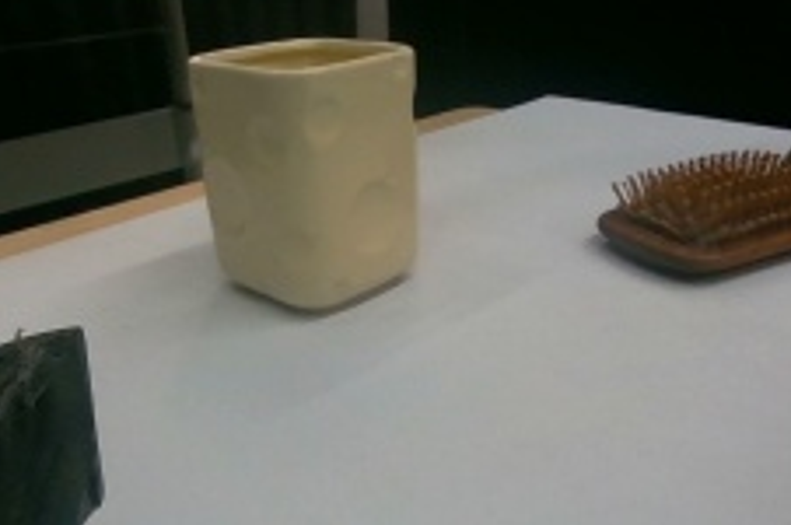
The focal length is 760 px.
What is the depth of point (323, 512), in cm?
23.6
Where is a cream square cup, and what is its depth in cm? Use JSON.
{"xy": [302, 99], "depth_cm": 30.2}
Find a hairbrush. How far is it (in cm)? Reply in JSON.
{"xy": [712, 215], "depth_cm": 36.3}
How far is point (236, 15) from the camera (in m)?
2.146
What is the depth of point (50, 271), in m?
0.415
